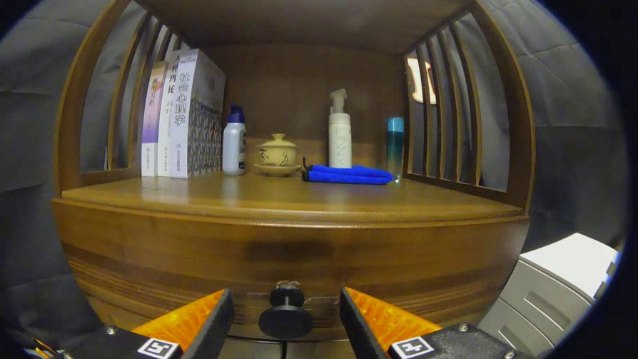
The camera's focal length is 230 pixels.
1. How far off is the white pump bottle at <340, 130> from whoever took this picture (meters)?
~0.431 m
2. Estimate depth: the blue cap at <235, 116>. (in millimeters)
~373 mm
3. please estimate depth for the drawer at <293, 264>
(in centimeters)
~16.1 cm
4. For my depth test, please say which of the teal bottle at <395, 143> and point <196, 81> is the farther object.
The teal bottle at <395, 143>
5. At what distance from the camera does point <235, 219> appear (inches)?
~6.2 in
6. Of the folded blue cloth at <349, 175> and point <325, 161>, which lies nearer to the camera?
The folded blue cloth at <349, 175>
